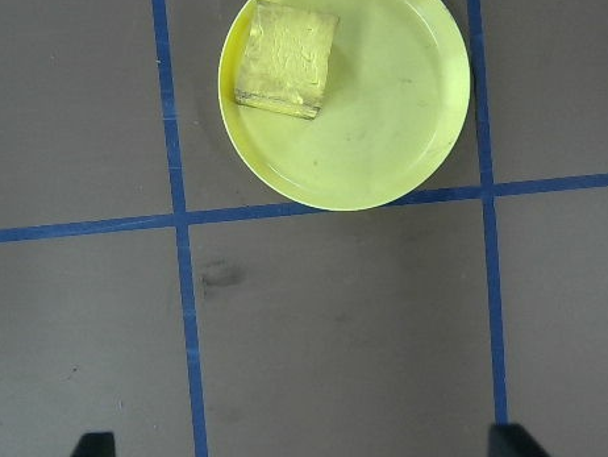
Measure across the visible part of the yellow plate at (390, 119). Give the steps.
Actual size ≈ 18.4 cm
Edges: (219, 82), (469, 82)
Size in pixels = 469 - 219 = 250 px
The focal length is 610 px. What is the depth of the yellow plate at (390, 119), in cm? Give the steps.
Distance from the camera = focal length · actual size / size in pixels = 610 · 18.4 / 250 = 44.9 cm
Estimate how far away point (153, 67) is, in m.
0.457
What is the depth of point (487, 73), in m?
0.461
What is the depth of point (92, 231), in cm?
46.5
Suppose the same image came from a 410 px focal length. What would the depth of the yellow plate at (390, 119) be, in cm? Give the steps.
Distance from the camera = focal length · actual size / size in pixels = 410 · 18.4 / 250 = 30.2 cm
